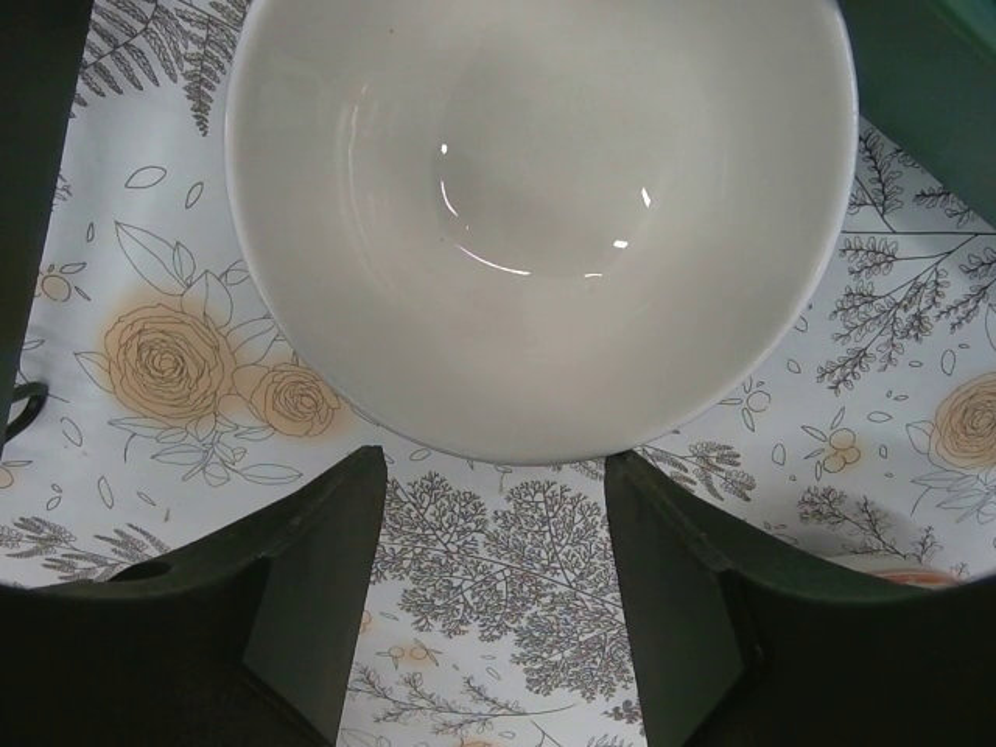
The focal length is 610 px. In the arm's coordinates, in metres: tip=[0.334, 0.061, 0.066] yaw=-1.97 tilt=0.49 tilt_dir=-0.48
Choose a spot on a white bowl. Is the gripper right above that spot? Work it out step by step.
White bowl: at (534, 224)
Where the gripper would land: (487, 377)
Error right in the image ≈ 0.012 m
Error up in the image ≈ 0.052 m
Image right, in the arm's axes = (cos(yaw), sin(yaw)) = (cos(-1.97), sin(-1.97)) = (-0.389, -0.921)
Image up, in the arm's axes = (-sin(yaw), cos(yaw)) = (0.921, -0.389)
Move = error right × image right + error up × image up = 0.012 × (-0.389, -0.921) + 0.052 × (0.921, -0.389) = (0.043, -0.031) m
Goal = tip + move = (0.334, 0.061) + (0.043, -0.031) = (0.377, 0.030) m
Length of the move = √(0.043² + (-0.031)²) = 0.053 m
Lined up (within 0.02 m)? 0.053 ≥ 0.02, so no
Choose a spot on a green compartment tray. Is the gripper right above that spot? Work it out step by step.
Green compartment tray: at (925, 53)
Where the gripper would land: (487, 377)
Error right in the image ≈ 0.077 m
Error up in the image ≈ 0.088 m
Image right, in the arm's axes = (cos(yaw), sin(yaw)) = (cos(-1.97), sin(-1.97)) = (-0.389, -0.921)
Image up, in the arm's axes = (-sin(yaw), cos(yaw)) = (0.921, -0.389)
Move = error right × image right + error up × image up = 0.077 × (-0.389, -0.921) + 0.088 × (0.921, -0.389) = (0.051, -0.105) m
Goal = tip + move = (0.334, 0.061) + (0.051, -0.105) = (0.385, -0.044) m
Length of the move = √(0.051² + (-0.105)²) = 0.117 m
Lined up (within 0.02 m)? 0.117 ≥ 0.02, so no
